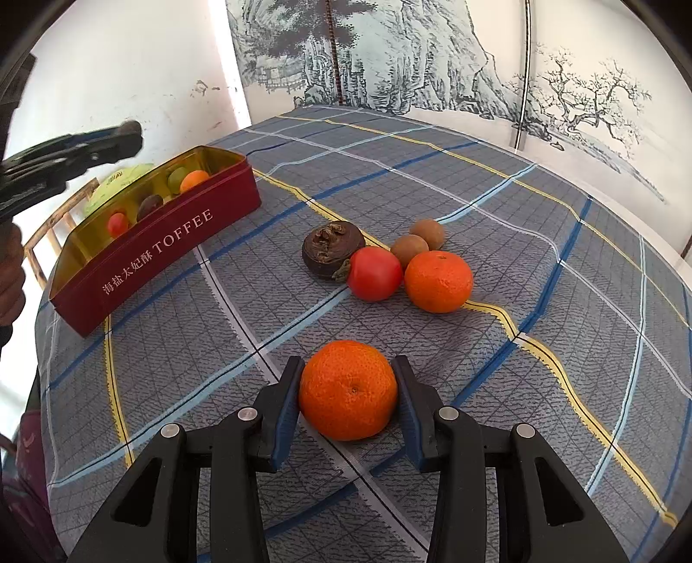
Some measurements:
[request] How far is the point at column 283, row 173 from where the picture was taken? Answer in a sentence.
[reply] The estimated depth of the point at column 283, row 173 from the camera is 29.0 centimetres.
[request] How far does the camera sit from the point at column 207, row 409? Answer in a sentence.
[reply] The camera's distance to the point at column 207, row 409 comes out to 11.8 centimetres.
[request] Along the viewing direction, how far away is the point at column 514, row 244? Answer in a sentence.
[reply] Looking through the camera, the point at column 514, row 244 is about 17.9 centimetres away.
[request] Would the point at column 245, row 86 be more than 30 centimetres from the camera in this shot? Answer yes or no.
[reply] yes
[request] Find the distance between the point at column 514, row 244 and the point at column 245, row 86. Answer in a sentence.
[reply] A straight line from the point at column 514, row 244 to the point at column 245, row 86 would be 110.6 centimetres long.
